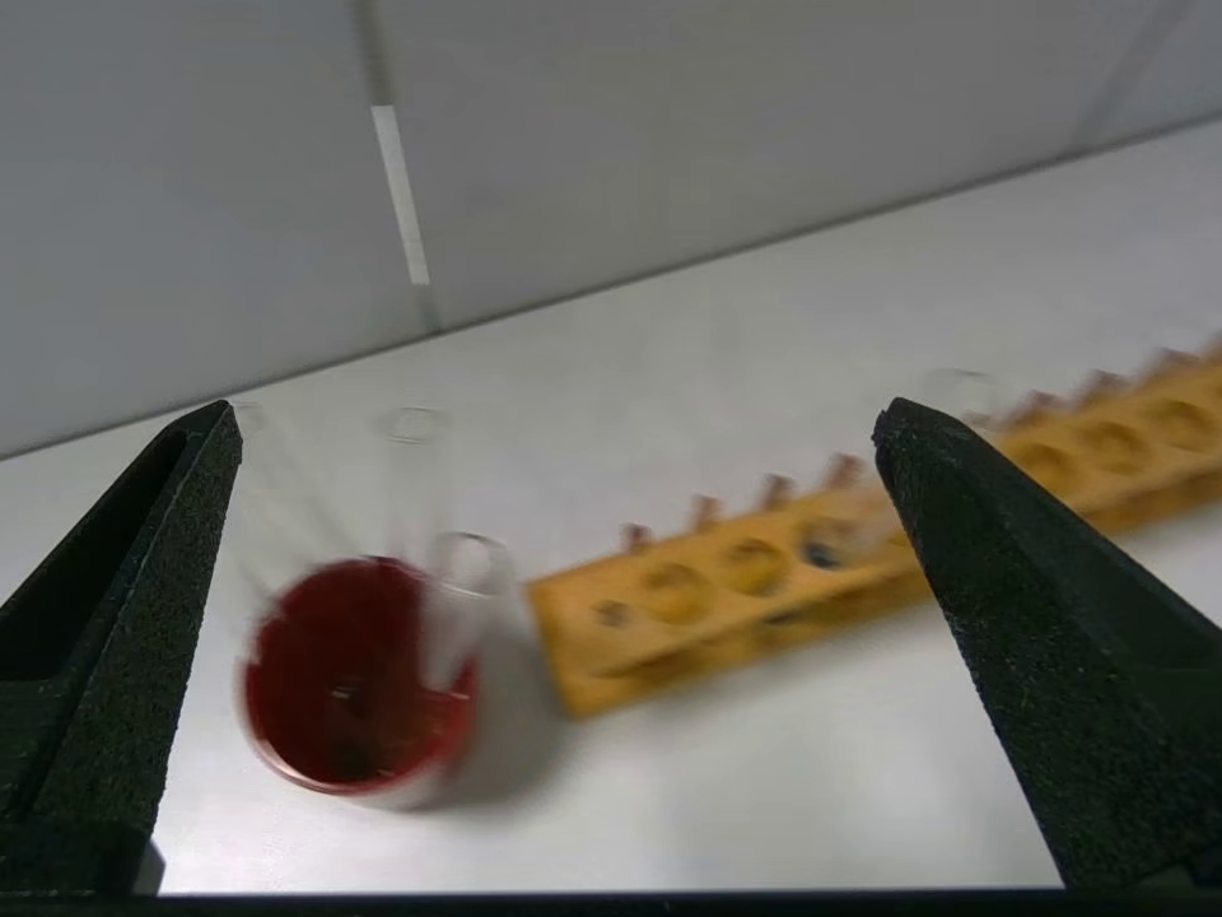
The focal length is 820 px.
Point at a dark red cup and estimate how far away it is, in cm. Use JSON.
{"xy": [357, 734], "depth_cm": 34.2}
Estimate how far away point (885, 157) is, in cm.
43.7
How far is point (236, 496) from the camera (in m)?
0.42
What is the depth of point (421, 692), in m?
0.34
